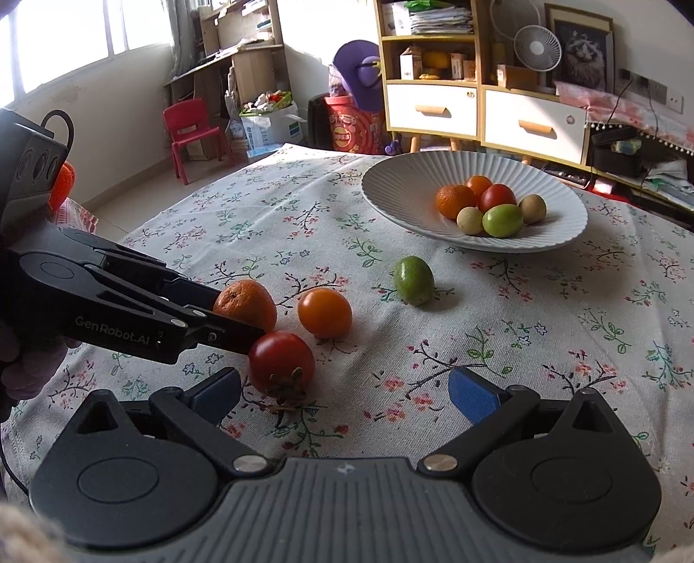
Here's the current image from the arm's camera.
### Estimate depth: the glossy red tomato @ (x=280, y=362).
The z-distance from the camera to the glossy red tomato @ (x=280, y=362) is 16.0 centimetres.

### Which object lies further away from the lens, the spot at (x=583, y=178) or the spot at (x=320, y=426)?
Ranking the spot at (x=583, y=178) and the spot at (x=320, y=426) by depth, the farther comes out as the spot at (x=583, y=178).

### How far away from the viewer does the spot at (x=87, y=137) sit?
The estimated depth of the spot at (x=87, y=137) from the camera is 153.1 centimetres.

